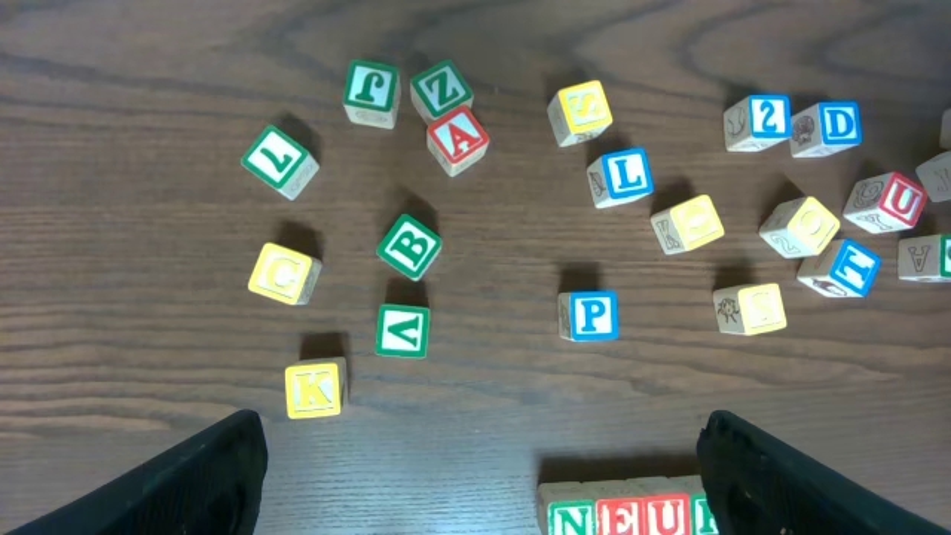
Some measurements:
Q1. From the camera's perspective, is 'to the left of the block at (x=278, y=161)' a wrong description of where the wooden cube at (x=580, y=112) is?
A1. yes

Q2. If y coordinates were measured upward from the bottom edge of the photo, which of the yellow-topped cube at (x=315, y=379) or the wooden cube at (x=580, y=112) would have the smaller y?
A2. the yellow-topped cube

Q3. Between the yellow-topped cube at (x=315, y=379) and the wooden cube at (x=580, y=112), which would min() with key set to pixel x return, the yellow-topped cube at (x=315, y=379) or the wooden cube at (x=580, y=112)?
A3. the yellow-topped cube

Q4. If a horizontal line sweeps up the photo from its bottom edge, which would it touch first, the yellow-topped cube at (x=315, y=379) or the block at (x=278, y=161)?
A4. the yellow-topped cube

